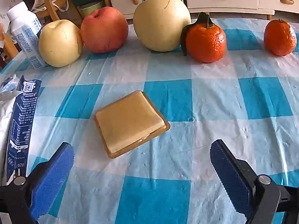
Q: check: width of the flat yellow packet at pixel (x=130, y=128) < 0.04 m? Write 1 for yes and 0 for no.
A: 0
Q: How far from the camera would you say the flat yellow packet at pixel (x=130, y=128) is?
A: 0.157 m
